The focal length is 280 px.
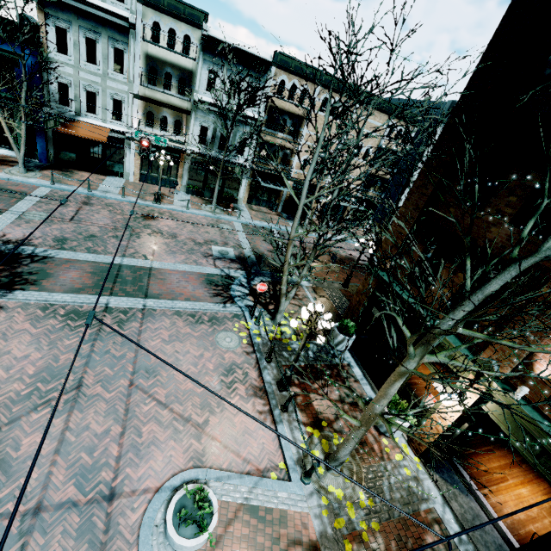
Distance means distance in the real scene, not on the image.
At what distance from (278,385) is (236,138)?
2067cm

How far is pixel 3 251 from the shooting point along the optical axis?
1138cm

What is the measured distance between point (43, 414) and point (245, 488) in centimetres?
540

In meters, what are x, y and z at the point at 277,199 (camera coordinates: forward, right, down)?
(27.09, 0.21, -7.49)

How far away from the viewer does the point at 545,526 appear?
816cm

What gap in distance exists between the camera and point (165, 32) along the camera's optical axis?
18516mm

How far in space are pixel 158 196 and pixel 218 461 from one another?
17.8m

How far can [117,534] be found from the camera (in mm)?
5559

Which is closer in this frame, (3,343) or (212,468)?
(212,468)

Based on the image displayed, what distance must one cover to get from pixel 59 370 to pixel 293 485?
23.8ft

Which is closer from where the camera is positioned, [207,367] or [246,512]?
[246,512]

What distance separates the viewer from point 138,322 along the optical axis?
10.4 metres

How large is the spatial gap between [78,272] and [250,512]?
1095 centimetres

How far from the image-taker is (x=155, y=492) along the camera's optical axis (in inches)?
248

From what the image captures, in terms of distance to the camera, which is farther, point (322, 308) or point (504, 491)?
point (504, 491)

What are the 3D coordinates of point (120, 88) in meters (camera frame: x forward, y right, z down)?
(19.33, -10.90, -13.14)

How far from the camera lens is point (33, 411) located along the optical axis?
6930 mm

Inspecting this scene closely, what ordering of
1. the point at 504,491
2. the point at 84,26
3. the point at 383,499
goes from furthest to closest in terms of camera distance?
1. the point at 84,26
2. the point at 504,491
3. the point at 383,499

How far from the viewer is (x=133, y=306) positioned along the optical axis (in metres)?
11.0

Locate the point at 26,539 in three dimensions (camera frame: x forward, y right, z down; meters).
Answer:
(5.15, -4.66, 4.93)

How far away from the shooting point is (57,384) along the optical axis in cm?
764

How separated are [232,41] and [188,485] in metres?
24.6

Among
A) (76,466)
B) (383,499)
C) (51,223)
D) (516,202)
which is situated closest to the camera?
(383,499)
